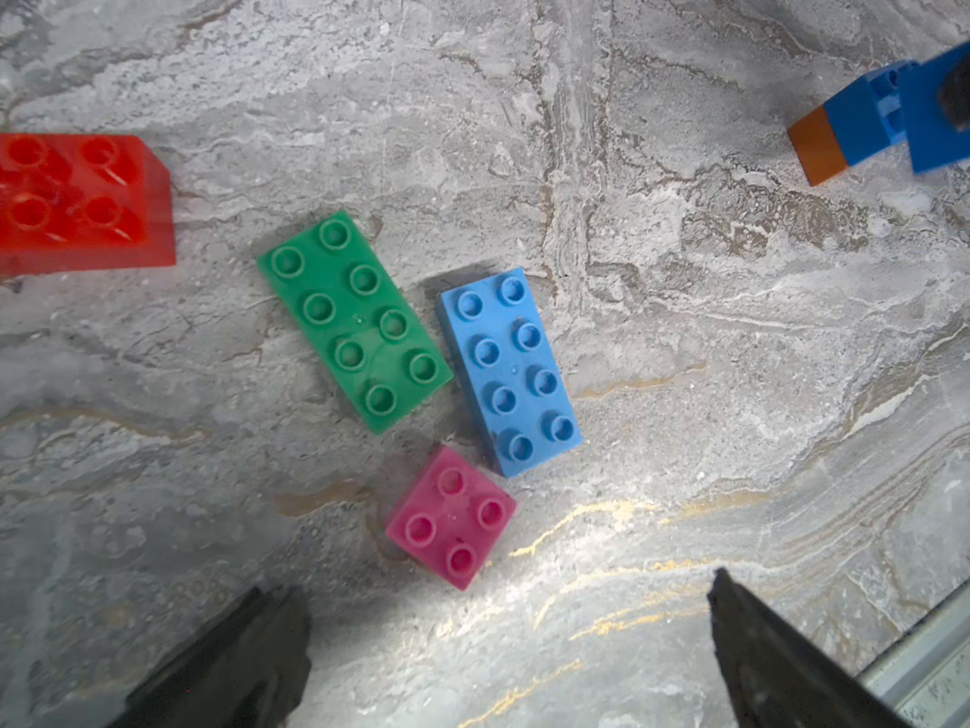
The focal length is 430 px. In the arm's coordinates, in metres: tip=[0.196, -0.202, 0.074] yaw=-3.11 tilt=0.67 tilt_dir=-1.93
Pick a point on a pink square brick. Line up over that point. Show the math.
Pink square brick: pixel (450, 518)
Spot straight below the gripper: (472, 558)
Gap right in the picture ≈ -0.007 m
Gap up in the picture ≈ 0.011 m
Picture right, in the arm's axes = (cos(yaw), sin(yaw)) = (cos(-3.11), sin(-3.11)) = (-1.000, -0.032)
Picture up, in the arm's axes = (-sin(yaw), cos(yaw)) = (0.032, -1.000)
Move = gap right · picture right + gap up · picture up = -0.007 · (-1.000, -0.032) + 0.011 · (0.032, -1.000) = (0.007, -0.011) m
New position = tip + move = (0.196, -0.202) + (0.007, -0.011) = (0.203, -0.213) m
Length of the move = √(0.007² + (-0.011)²) = 0.013 m
Lined up to begin with (within 0.02 m)? 0.013 < 0.02, so yes
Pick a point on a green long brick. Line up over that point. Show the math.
Green long brick: pixel (357, 322)
Spot straight below the gripper: (472, 558)
Gap right in the picture ≈ -0.037 m
Gap up in the picture ≈ 0.069 m
Picture right, in the arm's axes = (cos(yaw), sin(yaw)) = (cos(-3.11), sin(-3.11)) = (-1.000, -0.032)
Picture up, in the arm's axes = (-sin(yaw), cos(yaw)) = (0.032, -1.000)
Move = gap right · picture right + gap up · picture up = -0.037 · (-1.000, -0.032) + 0.069 · (0.032, -1.000) = (0.039, -0.068) m
New position = tip + move = (0.196, -0.202) + (0.039, -0.068) = (0.235, -0.270) m
Length of the move = √(0.039² + (-0.068)²) = 0.078 m
Lined up to begin with (within 0.02 m)? 0.078 ≥ 0.02, so no
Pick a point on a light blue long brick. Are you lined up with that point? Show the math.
Light blue long brick: pixel (511, 370)
Spot straight below the gripper: (472, 558)
Gap right in the picture ≈ 0.015 m
Gap up in the picture ≈ 0.057 m
Picture right, in the arm's axes = (cos(yaw), sin(yaw)) = (cos(-3.11), sin(-3.11)) = (-1.000, -0.032)
Picture up, in the arm's axes = (-sin(yaw), cos(yaw)) = (0.032, -1.000)
Move = gap right · picture right + gap up · picture up = 0.015 · (-1.000, -0.032) + 0.057 · (0.032, -1.000) = (-0.013, -0.057) m
New position = tip + move = (0.196, -0.202) + (-0.013, -0.057) = (0.183, -0.259) m
Length of the move = √((-0.013)² + (-0.057)²) = 0.058 m
Lined up (within 0.02 m)? 0.058 ≥ 0.02, so no
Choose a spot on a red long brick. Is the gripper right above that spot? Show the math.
Red long brick: pixel (27, 200)
Spot straight below the gripper: (472, 558)
Gap right in the picture ≈ -0.121 m
Gap up in the picture ≈ 0.095 m
Picture right, in the arm's axes = (cos(yaw), sin(yaw)) = (cos(-3.11), sin(-3.11)) = (-1.000, -0.032)
Picture up, in the arm's axes = (-sin(yaw), cos(yaw)) = (0.032, -1.000)
Move = gap right · picture right + gap up · picture up = -0.121 · (-1.000, -0.032) + 0.095 · (0.032, -1.000) = (0.124, -0.091) m
New position = tip + move = (0.196, -0.202) + (0.124, -0.091) = (0.320, -0.293) m
Length of the move = √(0.124² + (-0.091)²) = 0.154 m
Lined up (within 0.02 m)? 0.154 ≥ 0.02, so no
